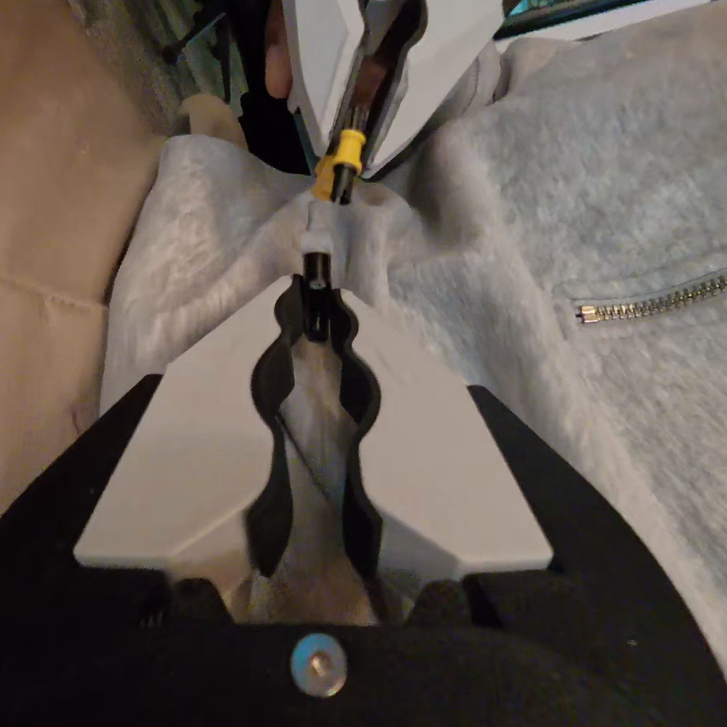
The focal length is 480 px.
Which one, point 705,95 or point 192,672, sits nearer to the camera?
point 192,672

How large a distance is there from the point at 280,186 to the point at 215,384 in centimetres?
16.0

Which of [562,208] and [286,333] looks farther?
[562,208]

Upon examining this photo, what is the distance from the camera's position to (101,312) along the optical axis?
12.4 cm

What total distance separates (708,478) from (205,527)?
13.7cm

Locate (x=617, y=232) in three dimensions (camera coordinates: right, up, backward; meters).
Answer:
(0.094, 0.051, -0.186)

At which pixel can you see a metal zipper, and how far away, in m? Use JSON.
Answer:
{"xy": [724, 283], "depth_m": 0.167}

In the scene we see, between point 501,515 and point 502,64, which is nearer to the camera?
point 501,515

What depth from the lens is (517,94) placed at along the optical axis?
0.851 ft

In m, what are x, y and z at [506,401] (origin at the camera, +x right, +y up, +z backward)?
(0.042, -0.010, -0.151)

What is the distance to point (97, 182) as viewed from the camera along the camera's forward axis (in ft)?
0.515

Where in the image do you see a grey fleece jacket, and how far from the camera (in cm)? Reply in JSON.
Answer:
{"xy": [624, 226], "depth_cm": 18.6}

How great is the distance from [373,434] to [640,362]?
118mm

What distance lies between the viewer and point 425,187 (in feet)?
0.728

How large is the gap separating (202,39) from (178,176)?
96.45 inches

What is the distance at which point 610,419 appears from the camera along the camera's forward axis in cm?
15.7

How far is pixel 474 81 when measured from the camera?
10.93 inches

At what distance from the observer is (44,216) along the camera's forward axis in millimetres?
127

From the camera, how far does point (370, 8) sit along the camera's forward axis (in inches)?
6.61

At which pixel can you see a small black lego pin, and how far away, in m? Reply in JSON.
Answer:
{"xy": [316, 289], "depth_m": 0.131}
